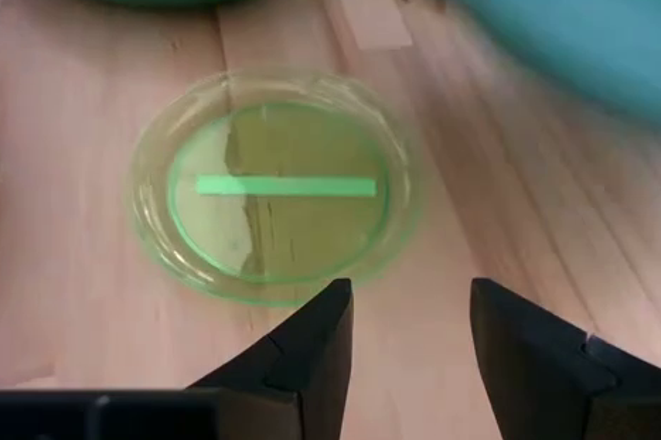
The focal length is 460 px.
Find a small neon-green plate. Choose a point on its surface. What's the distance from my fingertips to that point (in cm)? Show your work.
Where the fingertips would meet: at (419, 295), depth: about 10.9 cm
Small neon-green plate: at (275, 170), depth: about 25.9 cm
Forward = object depth - fingertip depth = 25.9 - 10.9 = 15.0 cm
Right of the fingertips: about -6.7 cm
Down from the fingertips: about -4.5 cm
Straight-line distance = sqrt(forward^2 + right^2 + down^2) = sqrt(15.0^2 + (-6.7)^2 + (-4.5)^2) = 17.0 cm
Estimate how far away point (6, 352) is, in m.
0.193
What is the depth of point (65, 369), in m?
0.193
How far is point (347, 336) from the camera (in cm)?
9.0
